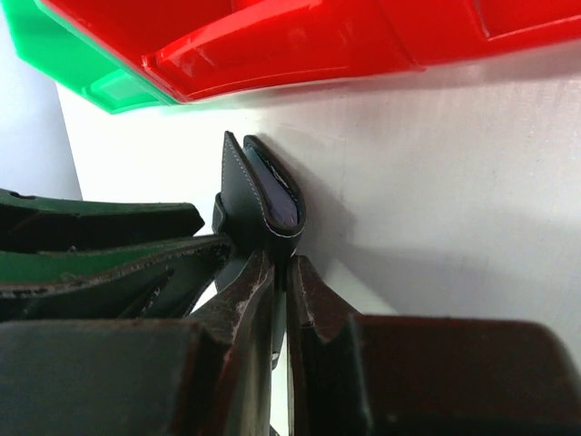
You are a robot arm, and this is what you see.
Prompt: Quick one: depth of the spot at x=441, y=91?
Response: 10.4 centimetres

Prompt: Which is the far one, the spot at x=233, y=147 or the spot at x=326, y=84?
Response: the spot at x=233, y=147

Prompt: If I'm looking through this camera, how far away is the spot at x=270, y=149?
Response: 17.2 centimetres

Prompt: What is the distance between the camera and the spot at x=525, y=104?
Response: 8.9 centimetres

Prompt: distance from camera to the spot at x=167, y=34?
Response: 14.6 centimetres

